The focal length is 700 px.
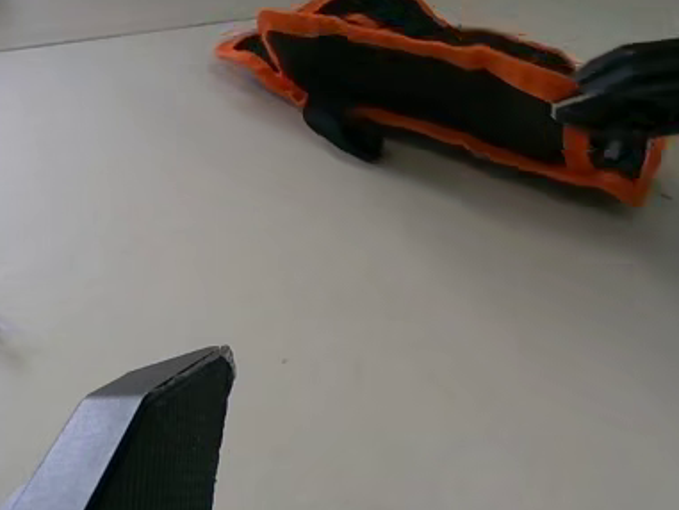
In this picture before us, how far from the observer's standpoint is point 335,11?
328 millimetres

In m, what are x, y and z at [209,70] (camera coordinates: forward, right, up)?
(0.330, -0.059, 0.084)

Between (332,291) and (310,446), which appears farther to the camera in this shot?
(332,291)

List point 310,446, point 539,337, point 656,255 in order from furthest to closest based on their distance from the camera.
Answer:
1. point 656,255
2. point 539,337
3. point 310,446

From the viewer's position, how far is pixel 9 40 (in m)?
0.331

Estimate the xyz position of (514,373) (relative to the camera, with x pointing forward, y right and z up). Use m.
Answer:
(0.201, 0.052, -0.035)

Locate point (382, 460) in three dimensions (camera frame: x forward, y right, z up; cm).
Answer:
(17.4, 1.1, -5.2)

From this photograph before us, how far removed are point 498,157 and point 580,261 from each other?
56 mm

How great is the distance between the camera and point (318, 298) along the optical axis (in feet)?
0.710

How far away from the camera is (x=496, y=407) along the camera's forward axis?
0.626 ft

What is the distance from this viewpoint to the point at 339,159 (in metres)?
0.286

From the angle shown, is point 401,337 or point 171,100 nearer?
point 401,337

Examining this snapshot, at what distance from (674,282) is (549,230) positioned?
0.050 metres

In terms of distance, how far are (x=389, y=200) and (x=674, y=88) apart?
0.353ft

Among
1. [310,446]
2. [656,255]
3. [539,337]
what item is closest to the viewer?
[310,446]

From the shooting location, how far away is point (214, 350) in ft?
0.328

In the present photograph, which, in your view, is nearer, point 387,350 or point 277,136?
point 387,350

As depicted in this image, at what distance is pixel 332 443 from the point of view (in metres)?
0.176

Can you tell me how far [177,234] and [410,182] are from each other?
9.7 cm

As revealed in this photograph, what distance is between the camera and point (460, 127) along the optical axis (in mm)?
282

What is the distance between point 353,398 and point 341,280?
0.156 ft

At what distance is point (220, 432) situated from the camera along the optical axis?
3.88 inches

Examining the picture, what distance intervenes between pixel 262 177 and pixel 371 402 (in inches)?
4.34
